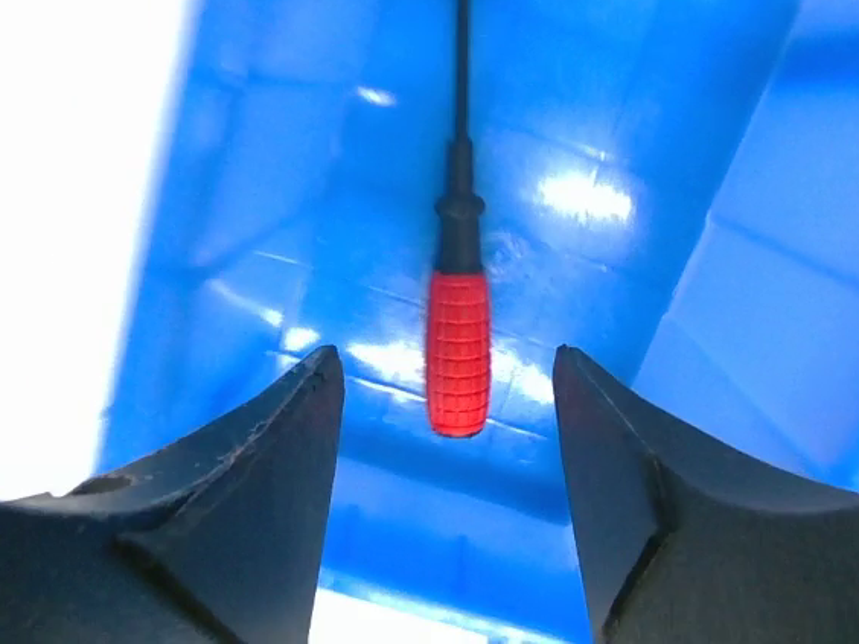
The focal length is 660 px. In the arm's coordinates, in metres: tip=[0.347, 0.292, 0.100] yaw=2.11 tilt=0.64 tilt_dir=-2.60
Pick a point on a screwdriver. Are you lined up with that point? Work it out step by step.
Screwdriver: pixel (457, 347)
Where the gripper would land if lowered vertically: (454, 292)
Gap right in the image ≈ 0.001 m
Gap up in the image ≈ -0.017 m
Image right, in the arm's axes = (cos(yaw), sin(yaw)) = (cos(2.11), sin(2.11)) = (-0.513, 0.858)
Image up, in the arm's axes = (-sin(yaw), cos(yaw)) = (-0.858, -0.513)
Move = gap right × image right + gap up × image up = 0.001 × (-0.513, 0.858) + (-0.017) × (-0.858, -0.513) = (0.014, 0.010) m
Goal = tip + move = (0.347, 0.292) + (0.014, 0.010) = (0.361, 0.302) m
Length of the move = √(0.014² + 0.010²) = 0.017 m
Lined up (within 0.02 m)? 0.017 < 0.02, so yes
